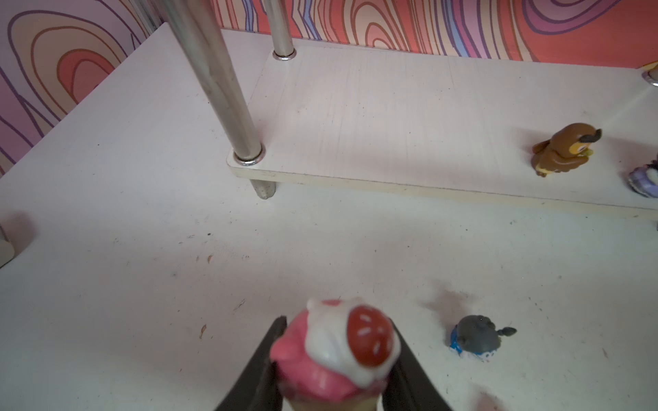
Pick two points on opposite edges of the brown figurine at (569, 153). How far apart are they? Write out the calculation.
Physical size ≈ 3.1 cm
Endpoints: (557, 132), (577, 166)
Size in pixels = √((577 − 557)² + (166 − 132)²) = 39 px
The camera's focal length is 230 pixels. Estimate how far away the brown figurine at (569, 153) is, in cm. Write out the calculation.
Distance = focal length × physical size ÷ size in pixels = 230 × 3.1 ÷ 39 = 18.3 cm
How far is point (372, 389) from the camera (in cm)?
6.0
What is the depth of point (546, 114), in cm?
25.2
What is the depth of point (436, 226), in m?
0.26
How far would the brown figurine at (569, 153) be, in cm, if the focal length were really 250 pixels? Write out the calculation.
Distance = focal length × physical size ÷ size in pixels = 250 × 3.1 ÷ 39 = 19.9 cm
